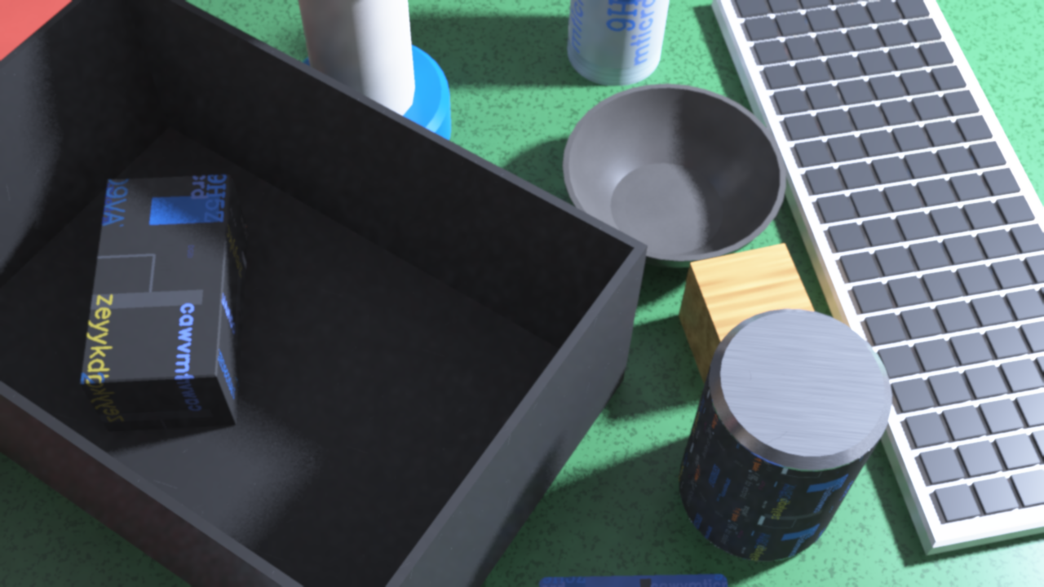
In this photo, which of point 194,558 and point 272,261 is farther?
point 272,261

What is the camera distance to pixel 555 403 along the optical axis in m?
0.52

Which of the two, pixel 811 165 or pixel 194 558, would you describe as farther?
pixel 811 165

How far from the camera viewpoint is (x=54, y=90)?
61.1cm

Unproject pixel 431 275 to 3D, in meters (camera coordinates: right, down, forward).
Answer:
(-0.047, -0.009, 0.656)

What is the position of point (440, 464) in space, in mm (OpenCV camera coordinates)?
(-39, 82, 599)

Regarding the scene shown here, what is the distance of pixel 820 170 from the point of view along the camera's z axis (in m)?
0.68

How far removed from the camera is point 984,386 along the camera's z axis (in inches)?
24.04

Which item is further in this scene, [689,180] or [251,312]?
[689,180]

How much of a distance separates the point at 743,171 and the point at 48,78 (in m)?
0.36

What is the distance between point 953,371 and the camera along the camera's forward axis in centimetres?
61.5

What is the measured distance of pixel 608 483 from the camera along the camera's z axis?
599 mm

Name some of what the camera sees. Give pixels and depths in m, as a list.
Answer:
- bowl [676, 171]: 0.694 m
- keyboard [914, 243]: 0.655 m

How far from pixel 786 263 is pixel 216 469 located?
0.957ft

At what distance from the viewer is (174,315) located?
582 mm

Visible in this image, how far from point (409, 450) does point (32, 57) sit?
0.26 meters

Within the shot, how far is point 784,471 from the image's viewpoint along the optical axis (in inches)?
19.39
